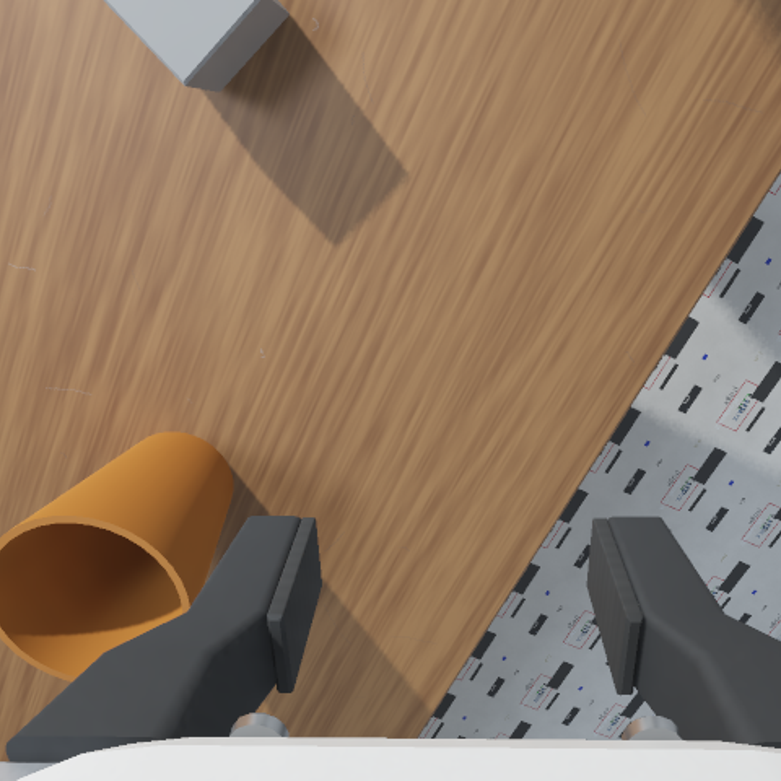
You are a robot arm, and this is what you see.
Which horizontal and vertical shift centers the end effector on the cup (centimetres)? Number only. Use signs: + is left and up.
15.6, -12.6
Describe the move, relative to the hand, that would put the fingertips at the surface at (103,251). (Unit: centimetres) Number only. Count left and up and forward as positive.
15.4, 0.7, 20.4
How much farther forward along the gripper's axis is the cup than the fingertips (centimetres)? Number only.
15.2
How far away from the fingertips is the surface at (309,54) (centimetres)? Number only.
23.2
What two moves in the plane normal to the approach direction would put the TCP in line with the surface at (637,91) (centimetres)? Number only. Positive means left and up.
-7.4, 7.2
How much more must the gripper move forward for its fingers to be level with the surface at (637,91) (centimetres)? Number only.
20.9
